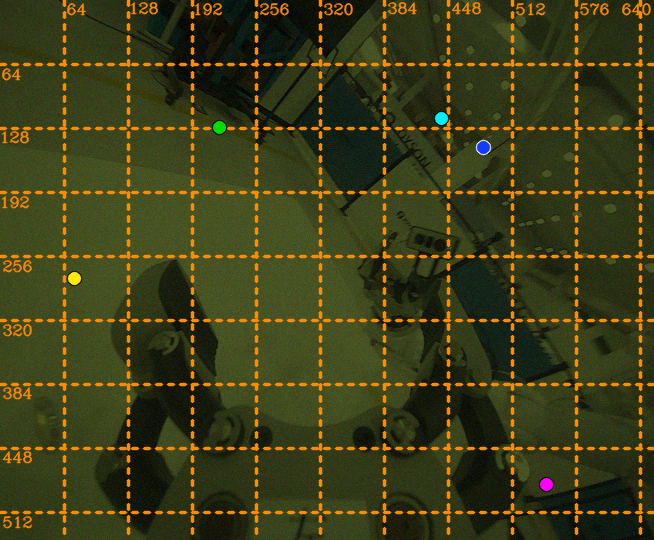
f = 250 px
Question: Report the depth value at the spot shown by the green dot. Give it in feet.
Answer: 7.2

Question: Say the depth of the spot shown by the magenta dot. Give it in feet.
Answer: 9.2

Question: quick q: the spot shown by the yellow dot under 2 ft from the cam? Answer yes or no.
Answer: Yes

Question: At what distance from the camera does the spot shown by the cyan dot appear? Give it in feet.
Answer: 19.0

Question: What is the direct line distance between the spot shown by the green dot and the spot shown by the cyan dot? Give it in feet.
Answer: 19.2

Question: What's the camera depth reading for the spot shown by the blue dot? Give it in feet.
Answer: 16.2

